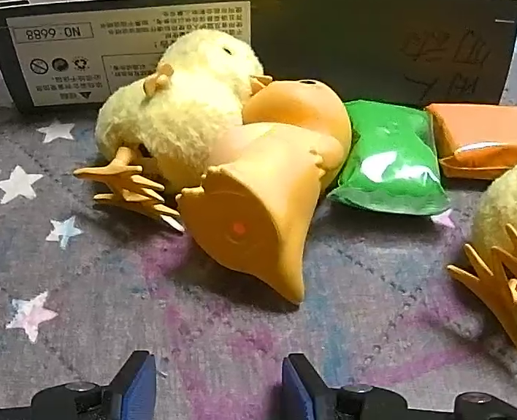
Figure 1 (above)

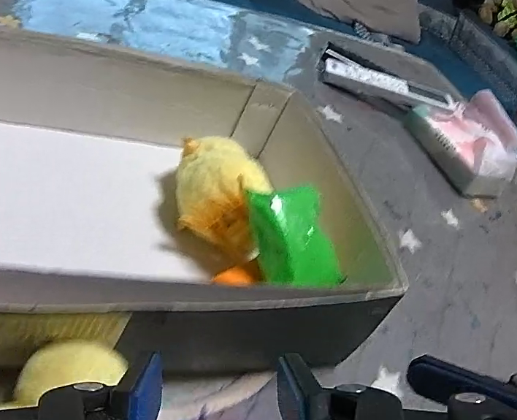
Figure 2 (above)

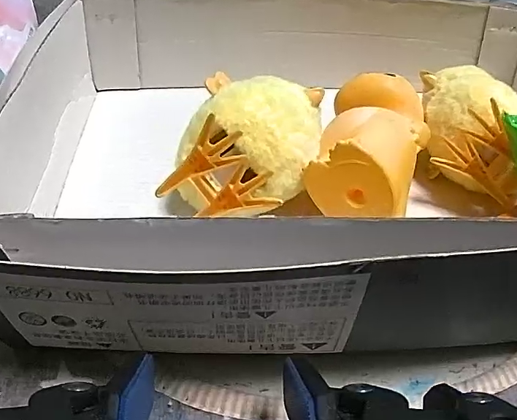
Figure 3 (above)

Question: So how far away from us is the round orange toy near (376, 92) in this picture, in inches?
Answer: 9.6

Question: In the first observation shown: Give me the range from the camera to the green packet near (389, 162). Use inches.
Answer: 8.7

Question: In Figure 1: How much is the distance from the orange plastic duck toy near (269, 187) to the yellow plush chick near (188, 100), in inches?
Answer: 2.2

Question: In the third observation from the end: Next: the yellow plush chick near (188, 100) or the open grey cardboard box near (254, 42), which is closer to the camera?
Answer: yellow plush chick

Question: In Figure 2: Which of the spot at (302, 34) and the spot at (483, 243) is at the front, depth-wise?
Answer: spot at (483, 243)

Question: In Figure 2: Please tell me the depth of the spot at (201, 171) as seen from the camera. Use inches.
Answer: 12.3

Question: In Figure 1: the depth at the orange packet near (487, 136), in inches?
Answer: 9.4

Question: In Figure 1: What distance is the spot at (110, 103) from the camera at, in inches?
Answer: 8.5

